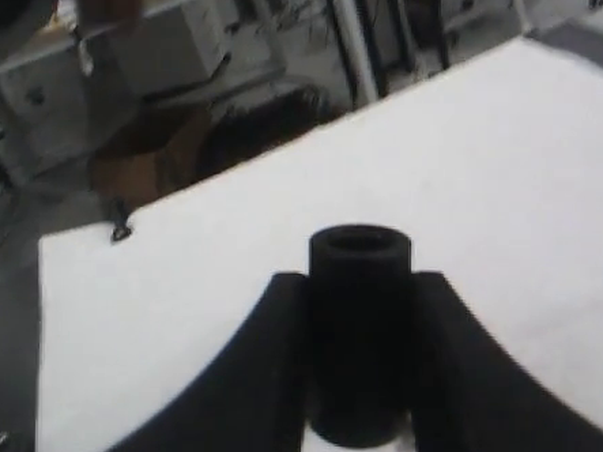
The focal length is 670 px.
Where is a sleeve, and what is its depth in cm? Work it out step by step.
Position in the image: (357, 360)
Opposite edges: (359, 225), (362, 448)
Size in pixels = sqrt((362 - 359)^2 + (448 - 225)^2) = 223 px
Actual size ≈ 3.5 cm
Depth = focal length * actual size / size in pixels = 670 * 3.5 / 223 = 10.5 cm
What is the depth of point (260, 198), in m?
0.689
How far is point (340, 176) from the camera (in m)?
0.684
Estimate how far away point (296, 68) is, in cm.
299.0
